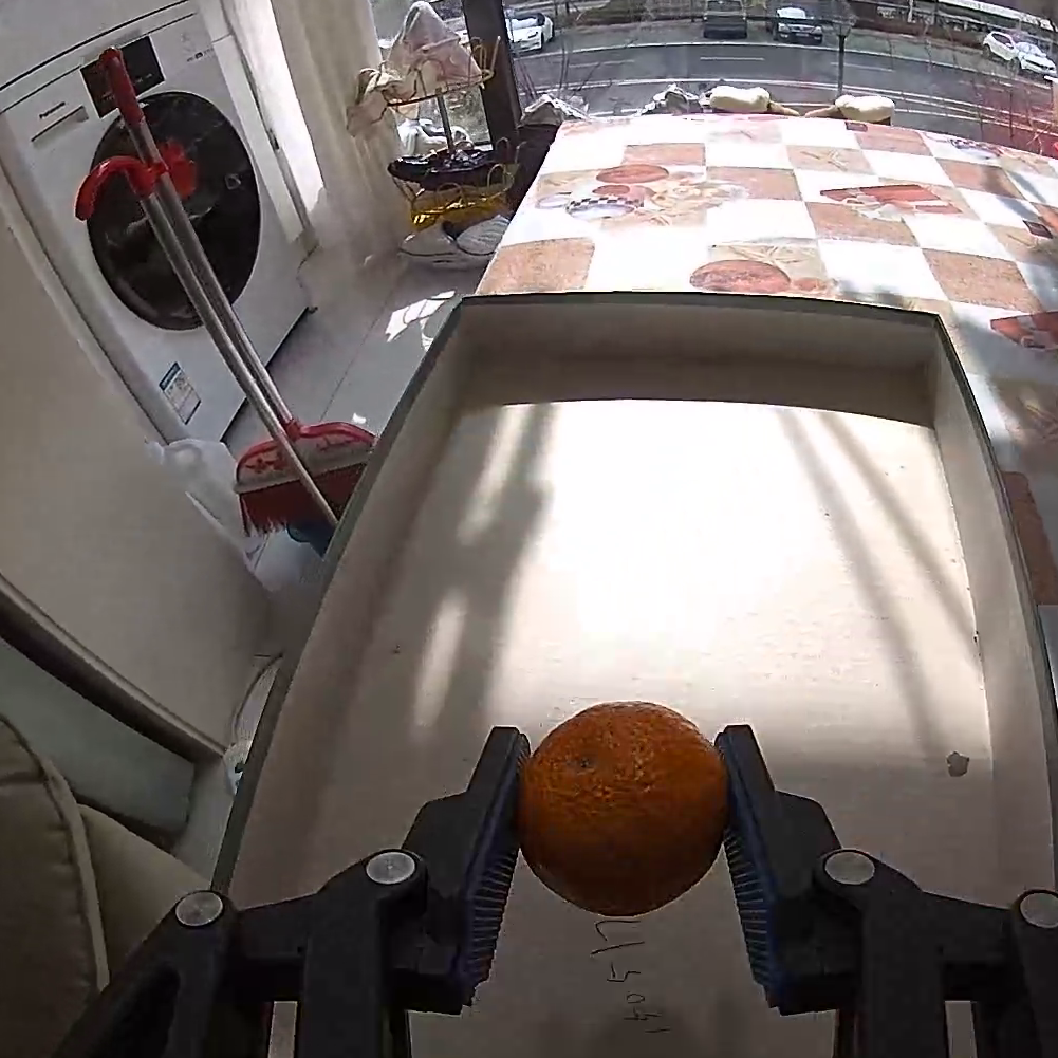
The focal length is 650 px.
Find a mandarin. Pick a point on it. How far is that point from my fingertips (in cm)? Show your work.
Where the fingertips would meet: at (620, 746), depth ≈ 13.1 cm
Mandarin: at (624, 791), depth ≈ 9.5 cm
Ahead = object depth − fingertip depth = 9.5 − 13.1 = -3.6 cm
Right of the fingertips ≈ 0.1 cm
Down from the fingertips ≈ -0.3 cm
Total distance = √(ahead² + right² + down²) = √((-3.6)² + 0.1² + (-0.3)²) = 3.6 cm
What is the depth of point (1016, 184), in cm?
39.8
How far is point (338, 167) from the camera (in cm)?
128.1
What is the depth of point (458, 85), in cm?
111.9
